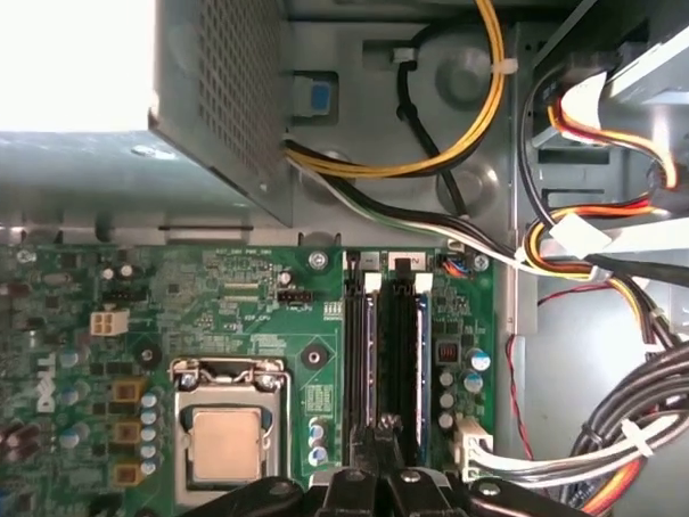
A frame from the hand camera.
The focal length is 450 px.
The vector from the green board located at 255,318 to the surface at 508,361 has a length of 0.116 m.
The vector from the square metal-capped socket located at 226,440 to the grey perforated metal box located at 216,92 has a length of 0.154 m.
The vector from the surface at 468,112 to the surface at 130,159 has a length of 0.172 m.
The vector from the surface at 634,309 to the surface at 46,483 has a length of 0.260 m.
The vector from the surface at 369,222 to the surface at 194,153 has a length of 0.133 m.
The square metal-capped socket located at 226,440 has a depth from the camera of 0.194 m.
